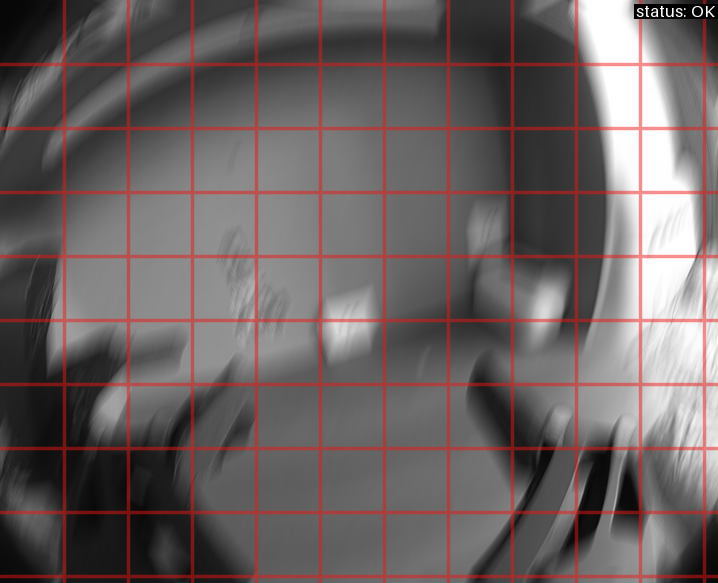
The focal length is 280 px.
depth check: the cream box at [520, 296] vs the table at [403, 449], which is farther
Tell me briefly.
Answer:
The cream box is further.
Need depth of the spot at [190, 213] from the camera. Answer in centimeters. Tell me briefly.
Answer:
The depth is 34.6 centimeters.
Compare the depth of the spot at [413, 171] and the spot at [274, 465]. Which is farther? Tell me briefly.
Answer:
The spot at [413, 171] sits farther back.
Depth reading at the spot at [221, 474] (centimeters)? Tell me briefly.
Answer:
Estimated at 28.1 centimeters.
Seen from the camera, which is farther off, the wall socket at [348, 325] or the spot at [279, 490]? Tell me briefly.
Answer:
The wall socket at [348, 325] is further away.
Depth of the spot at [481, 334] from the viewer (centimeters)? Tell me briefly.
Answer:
Roughly 44.1 centimeters from the viewpoint.
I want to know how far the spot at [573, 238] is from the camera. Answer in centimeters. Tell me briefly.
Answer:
About 33.6 centimeters from the camera.
